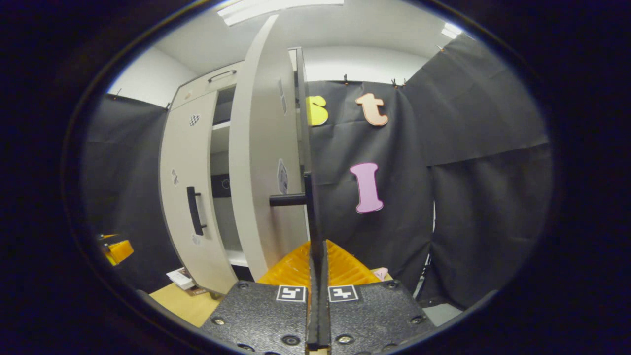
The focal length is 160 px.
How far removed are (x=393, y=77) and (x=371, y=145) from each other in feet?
1.691

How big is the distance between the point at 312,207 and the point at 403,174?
49.9 cm

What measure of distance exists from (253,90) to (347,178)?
1.300 ft

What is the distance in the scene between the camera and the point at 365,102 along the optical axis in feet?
1.537

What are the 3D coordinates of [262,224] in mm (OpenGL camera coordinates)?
(-40, -37, -109)

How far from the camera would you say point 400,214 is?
19.57 inches

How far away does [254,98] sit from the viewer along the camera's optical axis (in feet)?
0.342

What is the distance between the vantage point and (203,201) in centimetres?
17.0

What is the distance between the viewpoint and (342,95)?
46.4cm

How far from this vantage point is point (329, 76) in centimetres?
45.6

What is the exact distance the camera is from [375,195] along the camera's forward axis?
1.558 feet

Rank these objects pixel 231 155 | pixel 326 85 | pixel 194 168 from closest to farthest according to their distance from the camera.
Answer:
pixel 231 155 → pixel 194 168 → pixel 326 85

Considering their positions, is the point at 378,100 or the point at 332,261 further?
the point at 378,100

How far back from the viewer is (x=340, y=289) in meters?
0.062

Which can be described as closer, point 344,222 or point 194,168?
point 194,168

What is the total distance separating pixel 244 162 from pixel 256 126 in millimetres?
36

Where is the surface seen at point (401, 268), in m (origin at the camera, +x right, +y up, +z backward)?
(0.353, -0.413, -0.495)
